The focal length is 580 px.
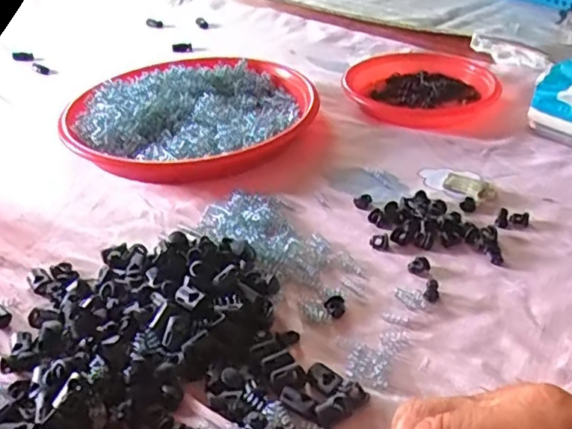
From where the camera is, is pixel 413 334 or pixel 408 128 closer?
pixel 413 334

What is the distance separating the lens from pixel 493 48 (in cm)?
79.7

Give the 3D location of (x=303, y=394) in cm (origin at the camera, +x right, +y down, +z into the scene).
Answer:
(1.0, 9.8, 31.6)

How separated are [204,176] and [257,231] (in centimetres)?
10.3

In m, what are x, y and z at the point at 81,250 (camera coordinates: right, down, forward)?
(-0.156, 0.028, 0.445)

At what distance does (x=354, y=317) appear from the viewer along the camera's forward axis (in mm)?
379

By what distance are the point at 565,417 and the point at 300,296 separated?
0.212 m

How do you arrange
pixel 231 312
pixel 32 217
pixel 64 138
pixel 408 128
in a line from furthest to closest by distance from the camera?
pixel 408 128
pixel 64 138
pixel 32 217
pixel 231 312

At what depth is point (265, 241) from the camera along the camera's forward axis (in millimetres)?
429

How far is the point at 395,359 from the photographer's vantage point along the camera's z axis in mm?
344

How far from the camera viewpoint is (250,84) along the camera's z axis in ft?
2.188

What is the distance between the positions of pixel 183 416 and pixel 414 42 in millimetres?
693

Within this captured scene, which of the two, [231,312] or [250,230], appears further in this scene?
[250,230]

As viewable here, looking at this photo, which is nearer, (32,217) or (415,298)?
(415,298)

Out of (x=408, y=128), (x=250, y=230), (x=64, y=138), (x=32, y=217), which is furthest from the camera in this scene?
(x=408, y=128)

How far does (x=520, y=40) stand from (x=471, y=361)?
61.0 centimetres

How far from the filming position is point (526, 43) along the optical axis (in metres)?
0.804

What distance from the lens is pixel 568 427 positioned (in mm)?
196

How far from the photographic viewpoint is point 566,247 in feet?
1.417

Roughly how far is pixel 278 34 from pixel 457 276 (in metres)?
0.588

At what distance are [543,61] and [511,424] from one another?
0.683m

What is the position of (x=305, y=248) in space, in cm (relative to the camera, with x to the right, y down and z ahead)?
(1.4, 2.5, 42.7)

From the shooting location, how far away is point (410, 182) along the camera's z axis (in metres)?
0.513
